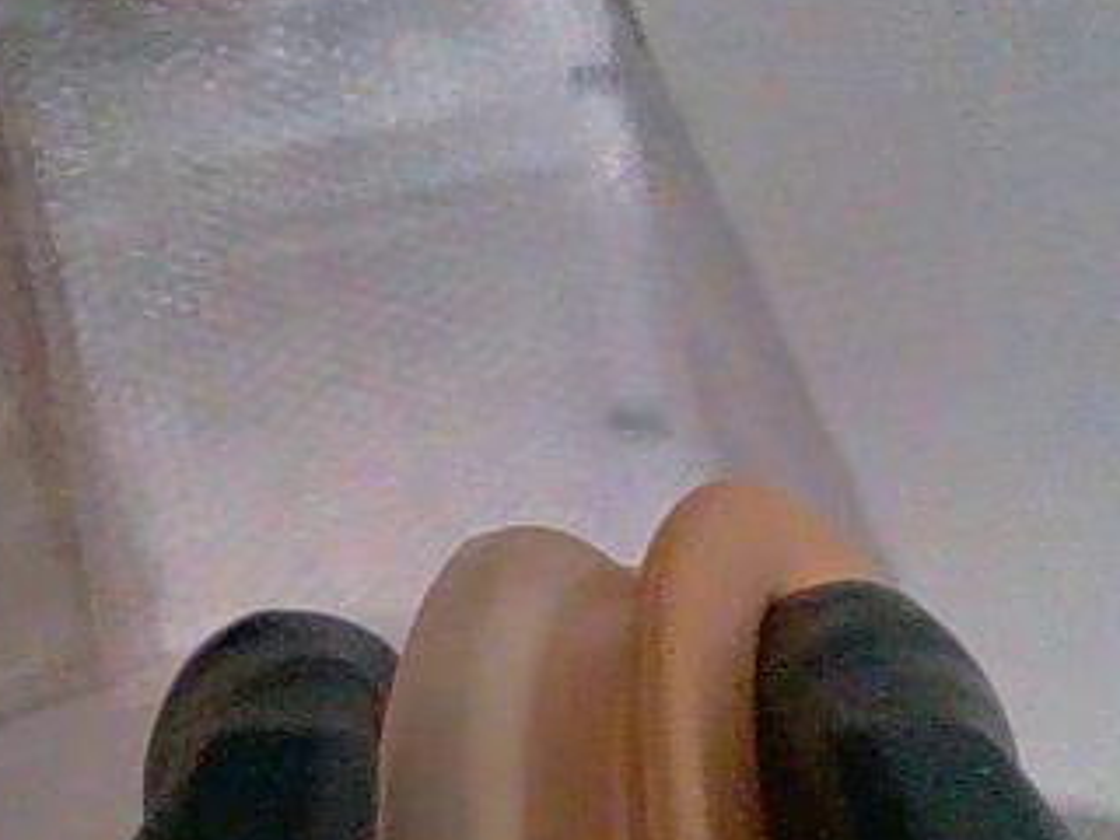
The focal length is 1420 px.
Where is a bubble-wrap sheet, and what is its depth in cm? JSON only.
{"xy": [355, 246], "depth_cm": 66.0}
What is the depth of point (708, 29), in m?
0.63
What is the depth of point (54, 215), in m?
0.65
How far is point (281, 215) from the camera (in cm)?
65.7
